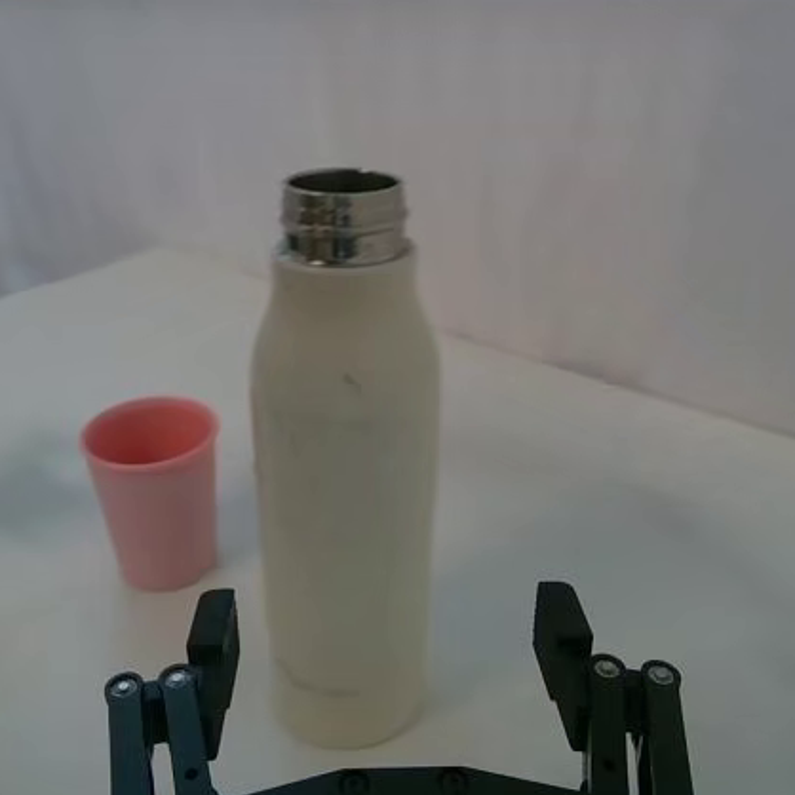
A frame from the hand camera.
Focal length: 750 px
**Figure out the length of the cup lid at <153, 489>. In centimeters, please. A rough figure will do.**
It comes to about 10 cm.

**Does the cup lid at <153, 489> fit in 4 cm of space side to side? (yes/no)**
No

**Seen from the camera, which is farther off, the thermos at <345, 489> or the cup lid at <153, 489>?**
Farther: the cup lid

